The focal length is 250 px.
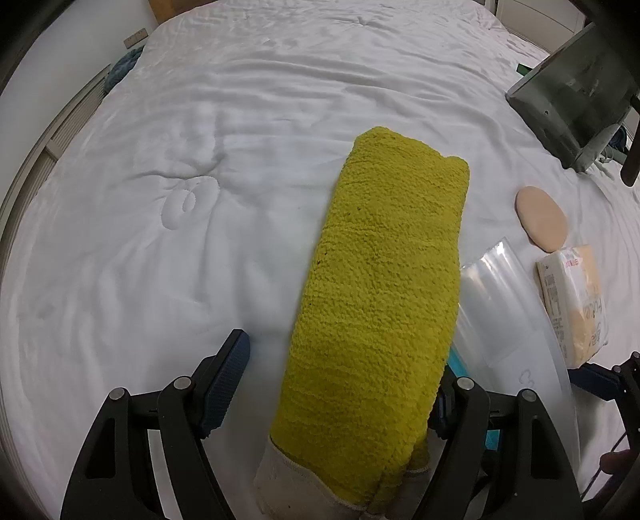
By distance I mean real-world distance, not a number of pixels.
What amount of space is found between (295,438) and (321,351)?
0.113ft

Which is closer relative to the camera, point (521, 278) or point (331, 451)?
point (331, 451)

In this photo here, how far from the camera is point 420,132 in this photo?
140mm

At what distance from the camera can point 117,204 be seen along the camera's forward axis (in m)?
0.143

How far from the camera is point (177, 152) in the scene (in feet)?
0.503

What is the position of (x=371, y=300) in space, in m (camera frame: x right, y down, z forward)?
(0.017, 0.010, 0.082)

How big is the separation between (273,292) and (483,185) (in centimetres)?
14.0

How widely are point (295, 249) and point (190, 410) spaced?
83 millimetres

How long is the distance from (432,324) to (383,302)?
0.061ft

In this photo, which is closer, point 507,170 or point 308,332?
point 308,332

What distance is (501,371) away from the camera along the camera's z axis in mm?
88

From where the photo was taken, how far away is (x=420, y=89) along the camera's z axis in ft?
0.525

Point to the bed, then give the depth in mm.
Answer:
(200,200), 132 mm

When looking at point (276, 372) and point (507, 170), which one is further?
point (507, 170)

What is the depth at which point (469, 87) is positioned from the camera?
0.536ft

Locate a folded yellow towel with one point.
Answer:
[384,304]

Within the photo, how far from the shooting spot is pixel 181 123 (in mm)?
169

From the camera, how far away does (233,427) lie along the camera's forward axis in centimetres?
9.2

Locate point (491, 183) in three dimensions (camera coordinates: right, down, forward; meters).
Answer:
(0.110, -0.057, 0.124)
